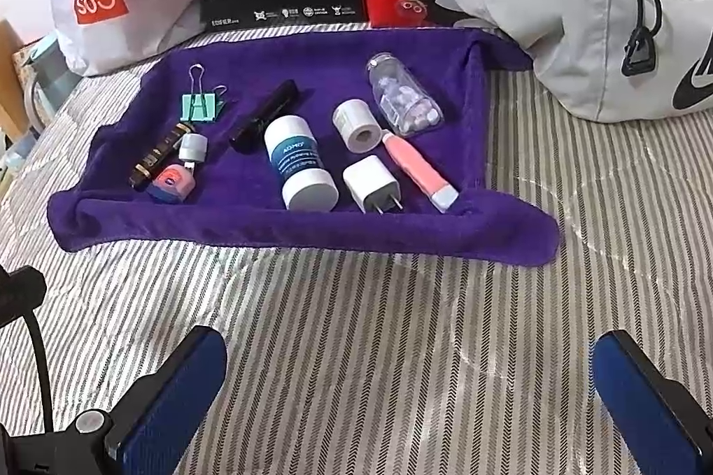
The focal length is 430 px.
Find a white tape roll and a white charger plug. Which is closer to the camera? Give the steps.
White tape roll: pixel (357, 124), depth ≈ 30.7 cm
White charger plug: pixel (372, 183), depth ≈ 27.5 cm
Comparison: 27.5 < 30.7
Closer to the camera: white charger plug
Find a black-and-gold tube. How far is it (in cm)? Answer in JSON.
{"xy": [159, 154], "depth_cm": 33.6}
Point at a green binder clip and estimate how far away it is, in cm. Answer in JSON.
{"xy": [203, 103], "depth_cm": 36.1}
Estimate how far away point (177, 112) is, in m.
0.384
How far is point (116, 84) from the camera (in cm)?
44.9
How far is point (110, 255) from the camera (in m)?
0.295
